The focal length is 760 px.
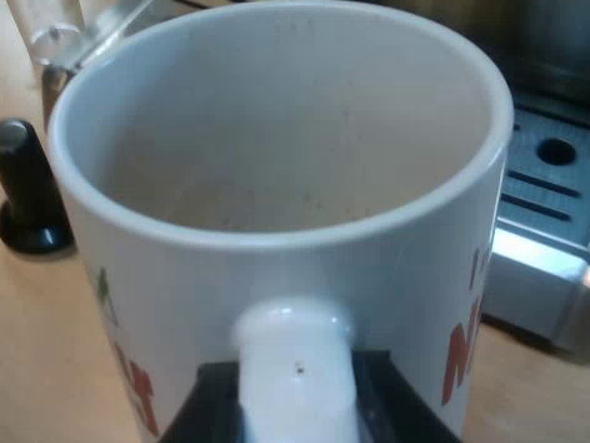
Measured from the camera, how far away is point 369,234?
0.11m

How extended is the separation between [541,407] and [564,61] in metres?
0.18

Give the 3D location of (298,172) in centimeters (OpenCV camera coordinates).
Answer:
(0.1, -1.2, 18.3)

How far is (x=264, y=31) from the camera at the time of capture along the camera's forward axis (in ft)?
0.54

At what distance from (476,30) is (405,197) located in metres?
0.27

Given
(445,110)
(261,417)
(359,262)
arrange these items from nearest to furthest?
1. (261,417)
2. (359,262)
3. (445,110)

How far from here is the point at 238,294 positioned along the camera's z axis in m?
0.11

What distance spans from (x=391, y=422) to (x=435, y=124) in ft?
0.27

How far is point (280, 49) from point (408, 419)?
0.328ft

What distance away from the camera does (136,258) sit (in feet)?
0.39

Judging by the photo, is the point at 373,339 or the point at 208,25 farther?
the point at 208,25

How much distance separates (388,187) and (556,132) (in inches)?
9.32

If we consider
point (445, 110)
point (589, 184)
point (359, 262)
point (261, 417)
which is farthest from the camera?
point (589, 184)

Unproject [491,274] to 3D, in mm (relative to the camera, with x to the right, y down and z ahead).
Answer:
(89, 24, 347)

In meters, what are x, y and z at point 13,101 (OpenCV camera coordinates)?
(-0.179, -0.076, 0.489)

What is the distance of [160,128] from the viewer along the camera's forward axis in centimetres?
16.3

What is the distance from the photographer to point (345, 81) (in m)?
0.17

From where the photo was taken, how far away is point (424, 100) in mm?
157

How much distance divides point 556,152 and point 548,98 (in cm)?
3.8

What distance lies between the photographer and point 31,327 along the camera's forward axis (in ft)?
1.25

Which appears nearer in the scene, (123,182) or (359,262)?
(359,262)

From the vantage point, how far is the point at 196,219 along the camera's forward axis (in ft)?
0.59

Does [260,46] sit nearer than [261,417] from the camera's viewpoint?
No
